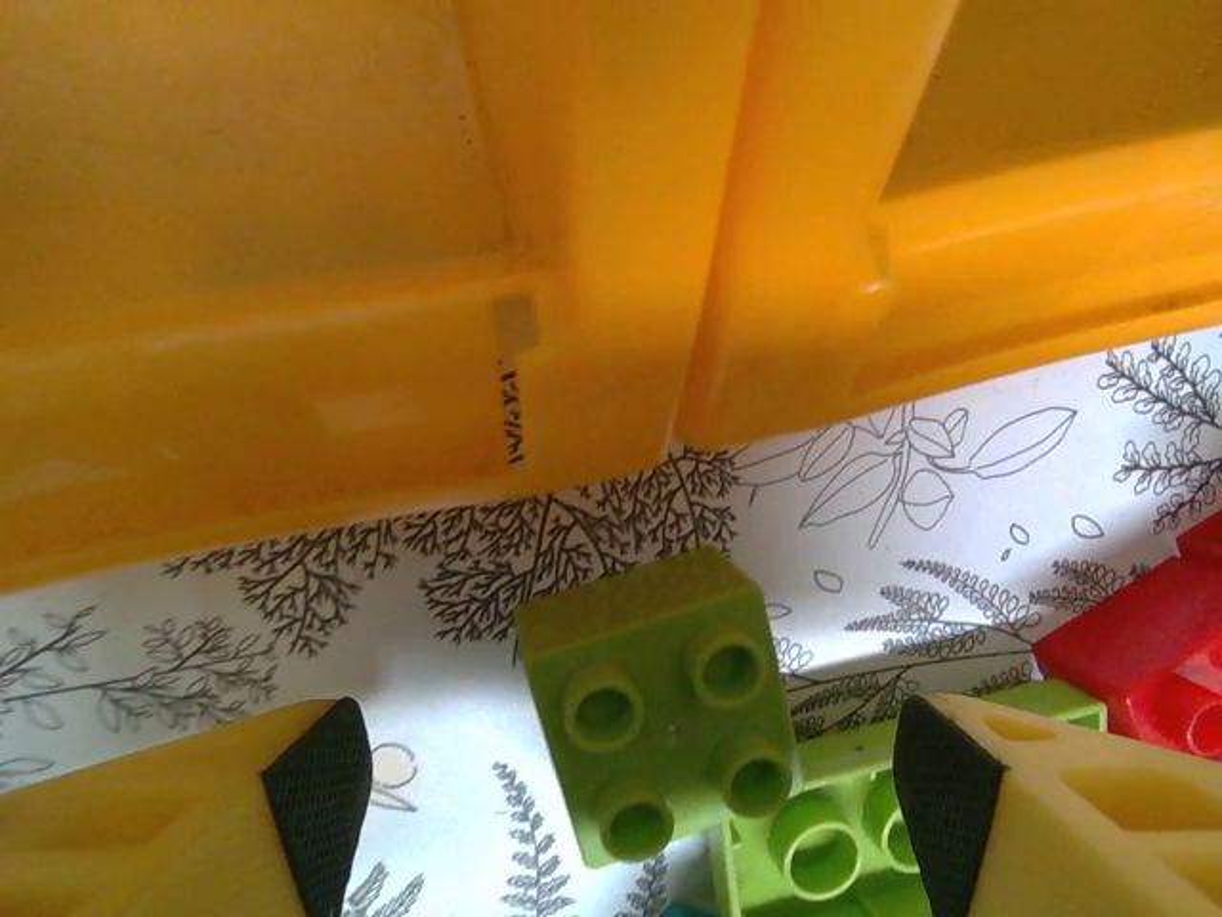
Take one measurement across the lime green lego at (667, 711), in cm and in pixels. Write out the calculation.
Real size ~ 3.5 cm
Edge pixels: (624, 574), (704, 827)
Size in pixels = sqrt((704 - 624)**2 + (827 - 574)**2) = 265 px
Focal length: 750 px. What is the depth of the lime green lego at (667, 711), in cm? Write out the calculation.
Distance from the camera = focal length * real size / size in pixels = 750 * 3.5 / 265 = 9.9 cm
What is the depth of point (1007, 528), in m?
0.122
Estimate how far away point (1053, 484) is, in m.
0.123
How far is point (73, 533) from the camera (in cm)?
6.5
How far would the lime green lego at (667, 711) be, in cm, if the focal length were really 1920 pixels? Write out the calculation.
Distance from the camera = focal length * real size / size in pixels = 1920 * 3.5 / 265 = 25.4 cm
